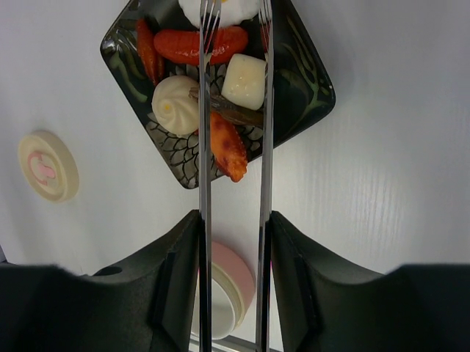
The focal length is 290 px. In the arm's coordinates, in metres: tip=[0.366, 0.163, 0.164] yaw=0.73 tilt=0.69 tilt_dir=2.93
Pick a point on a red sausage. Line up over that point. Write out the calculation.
Red sausage: at (224, 44)
Where the gripper would land: (305, 152)
Gap right in the image ≈ -0.066 m
Gap up in the image ≈ 0.097 m
Image right, in the arm's axes = (cos(yaw), sin(yaw)) = (cos(0.73), sin(0.73)) = (0.745, 0.667)
Image up, in the arm's axes = (-sin(yaw), cos(yaw)) = (-0.667, 0.745)
Move = gap right × image right + gap up × image up = -0.066 × (0.745, 0.667) + 0.097 × (-0.667, 0.745) = (-0.114, 0.028) m
Target = tip + move = (0.366, 0.163) + (-0.114, 0.028) = (0.252, 0.191) m
Distance to move = √((-0.114)² + 0.028²) = 0.117 m
Lined up already (within 0.02 m)? 0.117 ≥ 0.02, so no
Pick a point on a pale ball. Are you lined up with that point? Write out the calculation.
Pale ball: at (175, 105)
Where the gripper would land: (305, 152)
Gap right in the image ≈ -0.113 m
Gap up in the image ≈ 0.046 m
Image right, in the arm's axes = (cos(yaw), sin(yaw)) = (cos(0.73), sin(0.73)) = (0.745, 0.667)
Image up, in the arm's axes = (-sin(yaw), cos(yaw)) = (-0.667, 0.745)
Move = gap right × image right + gap up × image up = -0.113 × (0.745, 0.667) + 0.046 × (-0.667, 0.745) = (-0.115, -0.041) m
Target = tip + move = (0.366, 0.163) + (-0.115, -0.041) = (0.251, 0.122) m
Distance to move = √((-0.115)² + (-0.041)²) = 0.122 m
Lined up (within 0.02 m)? 0.122 ≥ 0.02, so no
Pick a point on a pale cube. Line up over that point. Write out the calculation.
Pale cube: at (244, 81)
Where the gripper would land: (305, 152)
Gap right in the image ≈ -0.048 m
Gap up in the image ≈ 0.067 m
Image right, in the arm's axes = (cos(yaw), sin(yaw)) = (cos(0.73), sin(0.73)) = (0.745, 0.667)
Image up, in the arm's axes = (-sin(yaw), cos(yaw)) = (-0.667, 0.745)
Move = gap right × image right + gap up × image up = -0.048 × (0.745, 0.667) + 0.067 × (-0.667, 0.745) = (-0.080, 0.018) m
Target = tip + move = (0.366, 0.163) + (-0.080, 0.018) = (0.286, 0.181) m
Distance to move = √((-0.080)² + 0.018²) = 0.082 m
Lined up already (within 0.02 m)? 0.082 ≥ 0.02, so no
